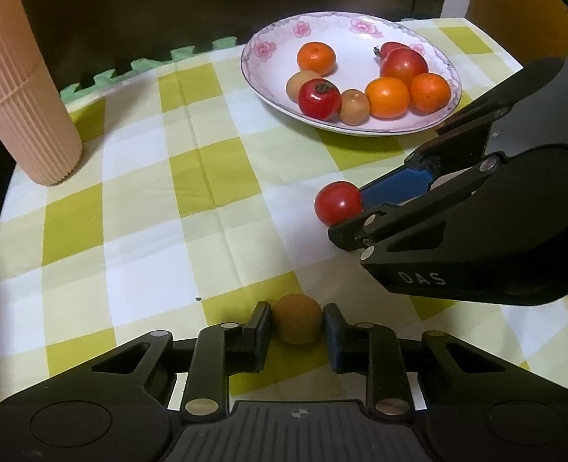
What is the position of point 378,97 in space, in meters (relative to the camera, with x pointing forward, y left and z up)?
(0.214, -0.068, 0.097)

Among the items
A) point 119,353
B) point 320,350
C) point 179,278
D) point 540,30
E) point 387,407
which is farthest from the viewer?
point 540,30

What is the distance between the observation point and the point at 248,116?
245 mm

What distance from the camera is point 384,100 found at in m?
0.213

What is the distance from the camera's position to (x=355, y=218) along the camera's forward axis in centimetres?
16.0

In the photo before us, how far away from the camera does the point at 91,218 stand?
200 mm

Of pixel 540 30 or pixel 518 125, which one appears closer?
pixel 518 125

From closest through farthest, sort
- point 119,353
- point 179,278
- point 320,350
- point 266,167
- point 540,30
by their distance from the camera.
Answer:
point 119,353 < point 320,350 < point 179,278 < point 266,167 < point 540,30

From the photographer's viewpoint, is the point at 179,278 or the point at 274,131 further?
the point at 274,131

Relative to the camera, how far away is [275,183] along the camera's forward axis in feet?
0.700

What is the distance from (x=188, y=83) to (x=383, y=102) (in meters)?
0.175

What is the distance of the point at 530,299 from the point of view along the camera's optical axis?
6.1 centimetres

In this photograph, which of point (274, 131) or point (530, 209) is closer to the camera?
point (530, 209)

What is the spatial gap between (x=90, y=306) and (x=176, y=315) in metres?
0.059

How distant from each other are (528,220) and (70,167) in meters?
0.282

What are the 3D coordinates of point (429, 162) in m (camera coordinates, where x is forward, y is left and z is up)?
(0.151, -0.074, 0.035)

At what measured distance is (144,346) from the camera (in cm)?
8.9

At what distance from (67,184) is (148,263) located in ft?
0.369

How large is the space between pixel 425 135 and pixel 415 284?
17.9cm

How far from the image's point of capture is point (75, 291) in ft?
0.569

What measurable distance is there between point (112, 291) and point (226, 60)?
9.34 inches

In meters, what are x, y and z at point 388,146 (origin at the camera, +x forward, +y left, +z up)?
(0.229, -0.078, 0.064)

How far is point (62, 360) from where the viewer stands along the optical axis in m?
0.151
